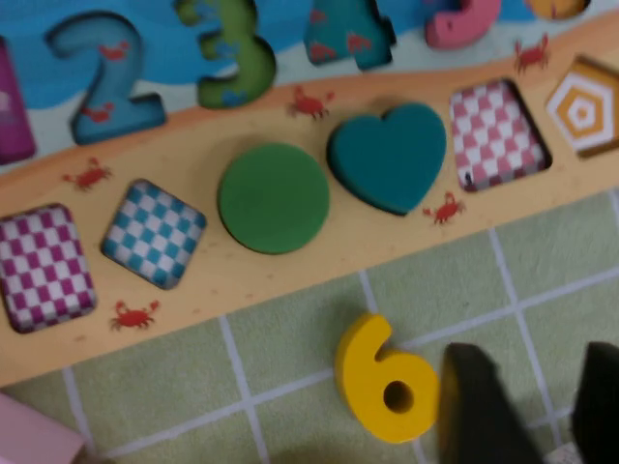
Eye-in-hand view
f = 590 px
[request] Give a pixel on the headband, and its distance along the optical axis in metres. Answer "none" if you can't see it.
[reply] none
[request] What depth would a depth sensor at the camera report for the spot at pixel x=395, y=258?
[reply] 0.19 m
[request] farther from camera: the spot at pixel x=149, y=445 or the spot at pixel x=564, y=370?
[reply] the spot at pixel x=564, y=370
